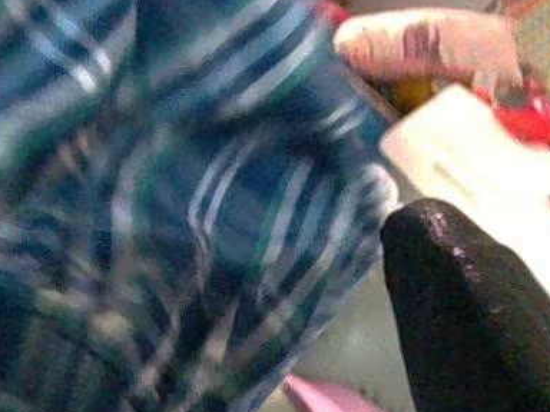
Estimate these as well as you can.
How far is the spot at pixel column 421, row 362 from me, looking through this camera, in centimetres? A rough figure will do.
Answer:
8 cm
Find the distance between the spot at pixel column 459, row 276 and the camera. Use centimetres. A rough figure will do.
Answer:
8 cm
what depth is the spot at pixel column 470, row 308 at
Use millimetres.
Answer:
76 mm
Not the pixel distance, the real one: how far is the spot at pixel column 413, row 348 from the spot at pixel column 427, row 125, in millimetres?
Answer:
1040 mm
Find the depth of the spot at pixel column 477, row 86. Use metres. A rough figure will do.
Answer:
1.26 m
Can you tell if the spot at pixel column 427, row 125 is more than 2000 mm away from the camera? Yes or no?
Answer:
no
